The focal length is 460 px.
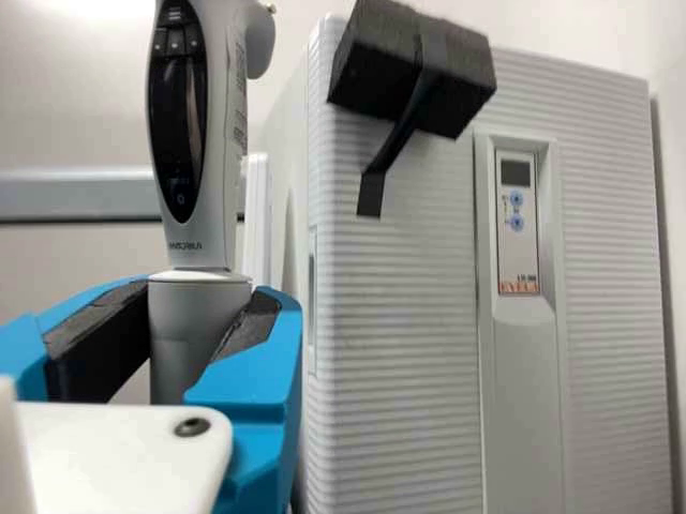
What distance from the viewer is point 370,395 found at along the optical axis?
0.33m

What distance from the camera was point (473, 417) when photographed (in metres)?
0.34

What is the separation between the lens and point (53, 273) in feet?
2.32

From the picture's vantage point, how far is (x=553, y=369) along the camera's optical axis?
0.36 m

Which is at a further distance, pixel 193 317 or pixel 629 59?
pixel 629 59

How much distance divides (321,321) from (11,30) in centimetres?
71.2

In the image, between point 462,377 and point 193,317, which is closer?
point 193,317

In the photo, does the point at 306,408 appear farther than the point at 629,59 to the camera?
No

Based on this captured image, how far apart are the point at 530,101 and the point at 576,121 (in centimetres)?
4.7

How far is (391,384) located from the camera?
1.097 feet

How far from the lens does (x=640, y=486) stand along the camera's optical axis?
377 millimetres

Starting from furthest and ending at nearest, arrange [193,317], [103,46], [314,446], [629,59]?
[103,46] → [629,59] → [314,446] → [193,317]

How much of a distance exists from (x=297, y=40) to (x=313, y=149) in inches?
14.69

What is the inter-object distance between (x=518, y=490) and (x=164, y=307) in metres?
0.33

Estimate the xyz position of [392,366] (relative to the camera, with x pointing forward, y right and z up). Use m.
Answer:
(0.335, 0.036, -0.078)

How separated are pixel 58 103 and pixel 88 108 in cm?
4.5

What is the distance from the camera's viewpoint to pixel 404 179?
34.8 centimetres

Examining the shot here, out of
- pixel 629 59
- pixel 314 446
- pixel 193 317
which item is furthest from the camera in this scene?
pixel 629 59

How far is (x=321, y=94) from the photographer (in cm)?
34.4

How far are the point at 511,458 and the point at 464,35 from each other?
0.975 ft

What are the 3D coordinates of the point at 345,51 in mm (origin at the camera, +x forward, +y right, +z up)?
(301, 2, 132)

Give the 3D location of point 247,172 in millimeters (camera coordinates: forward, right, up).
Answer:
(410, -84, 75)

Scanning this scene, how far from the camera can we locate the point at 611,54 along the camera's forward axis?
48.8 cm
